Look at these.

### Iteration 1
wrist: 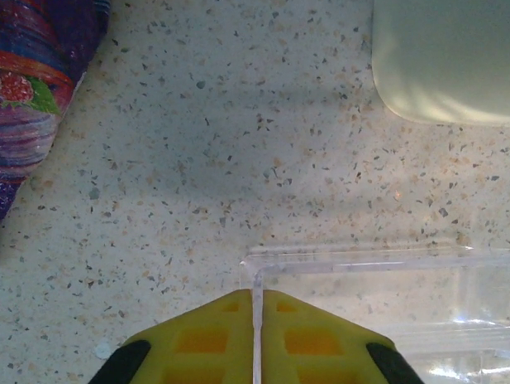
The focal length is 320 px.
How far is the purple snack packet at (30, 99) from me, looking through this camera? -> About 4.2 in

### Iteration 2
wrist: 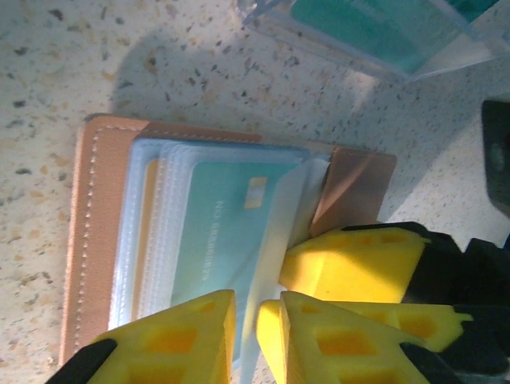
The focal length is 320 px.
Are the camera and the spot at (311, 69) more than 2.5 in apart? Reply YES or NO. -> YES
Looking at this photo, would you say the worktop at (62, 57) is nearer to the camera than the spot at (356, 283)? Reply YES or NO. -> YES
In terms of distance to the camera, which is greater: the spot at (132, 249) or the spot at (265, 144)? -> The spot at (265, 144)

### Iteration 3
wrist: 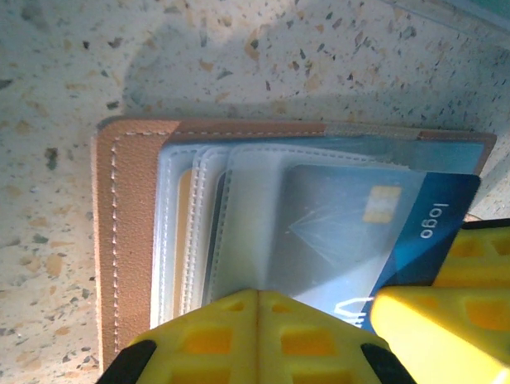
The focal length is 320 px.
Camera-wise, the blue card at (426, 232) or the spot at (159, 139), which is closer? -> The spot at (159, 139)
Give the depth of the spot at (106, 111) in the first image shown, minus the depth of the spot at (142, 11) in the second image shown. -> 1.9 in

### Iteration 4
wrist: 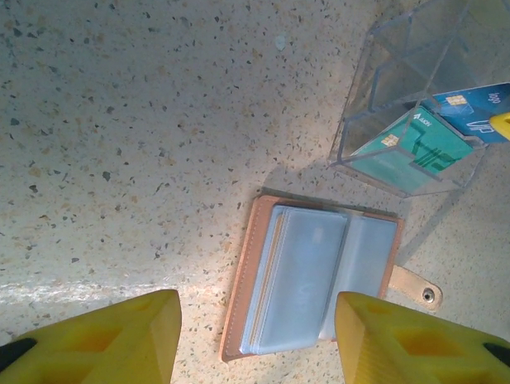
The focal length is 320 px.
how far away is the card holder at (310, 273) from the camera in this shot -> About 8.4 in

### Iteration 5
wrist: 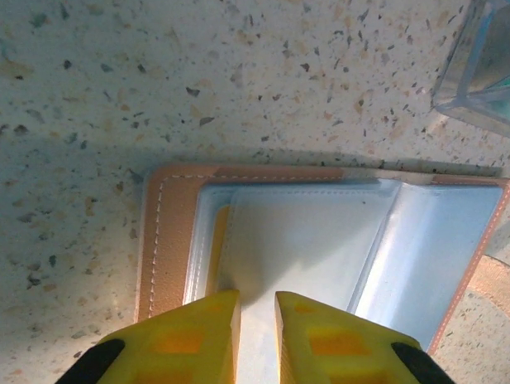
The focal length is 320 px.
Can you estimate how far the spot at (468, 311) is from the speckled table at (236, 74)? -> About 7.9 in
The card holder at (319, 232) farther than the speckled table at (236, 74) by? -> About 0.9 in
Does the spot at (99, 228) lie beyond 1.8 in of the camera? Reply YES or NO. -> YES
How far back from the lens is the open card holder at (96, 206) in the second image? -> About 3.5 in
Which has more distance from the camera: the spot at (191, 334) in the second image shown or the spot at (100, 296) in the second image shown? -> The spot at (100, 296) in the second image shown

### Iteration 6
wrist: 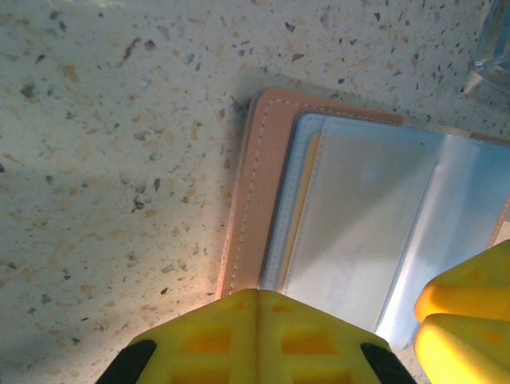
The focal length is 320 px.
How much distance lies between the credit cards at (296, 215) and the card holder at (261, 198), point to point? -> About 0.5 in
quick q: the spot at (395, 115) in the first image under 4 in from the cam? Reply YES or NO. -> NO
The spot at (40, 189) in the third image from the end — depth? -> About 5.1 in
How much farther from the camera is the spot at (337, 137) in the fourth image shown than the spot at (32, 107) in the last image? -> 6.2 in
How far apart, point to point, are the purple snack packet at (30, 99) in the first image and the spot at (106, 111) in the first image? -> About 1.0 in
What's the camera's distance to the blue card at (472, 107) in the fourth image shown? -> About 7.3 in
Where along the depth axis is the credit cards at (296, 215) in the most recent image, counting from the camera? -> About 3.7 in
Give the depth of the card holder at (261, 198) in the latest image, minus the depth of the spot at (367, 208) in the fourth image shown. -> -6.5 in
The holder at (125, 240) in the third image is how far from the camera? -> About 2.7 in
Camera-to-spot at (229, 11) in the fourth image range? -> About 6.3 in
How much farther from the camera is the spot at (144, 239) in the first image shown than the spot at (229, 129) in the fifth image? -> 2.1 in
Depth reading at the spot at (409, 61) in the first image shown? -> About 4.7 in
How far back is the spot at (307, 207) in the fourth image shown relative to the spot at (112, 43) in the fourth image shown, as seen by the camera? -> About 2.9 in
